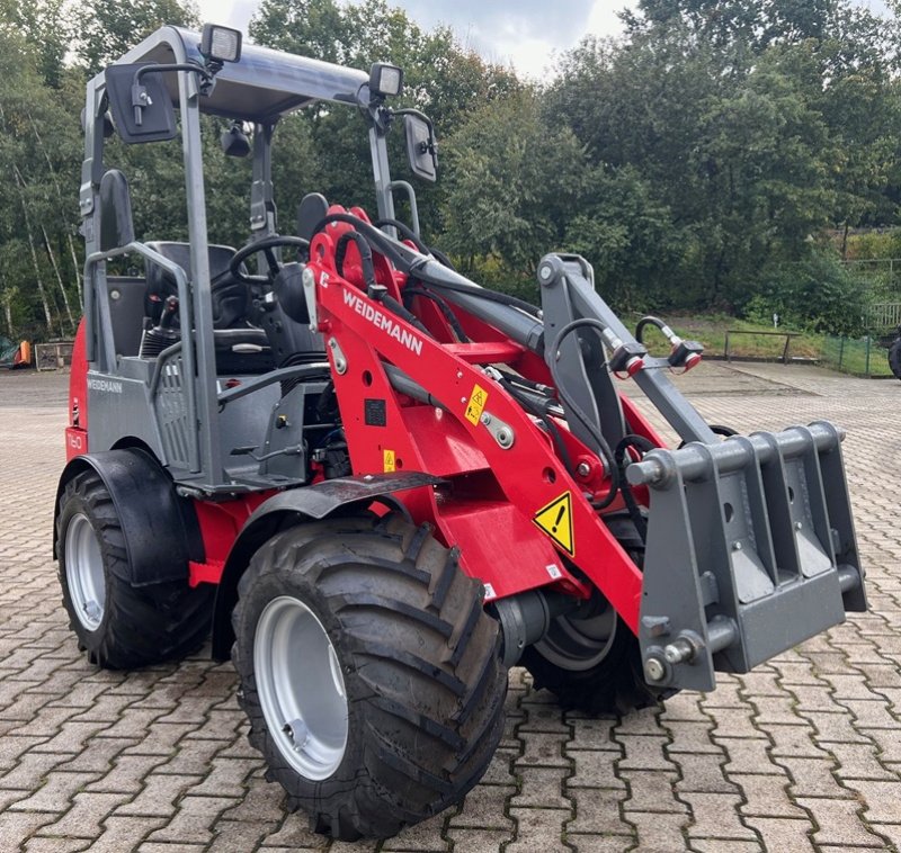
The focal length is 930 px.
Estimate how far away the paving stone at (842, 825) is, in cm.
293.4
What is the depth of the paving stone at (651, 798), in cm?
315.0
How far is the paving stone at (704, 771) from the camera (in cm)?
328.5
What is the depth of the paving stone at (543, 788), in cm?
316.4
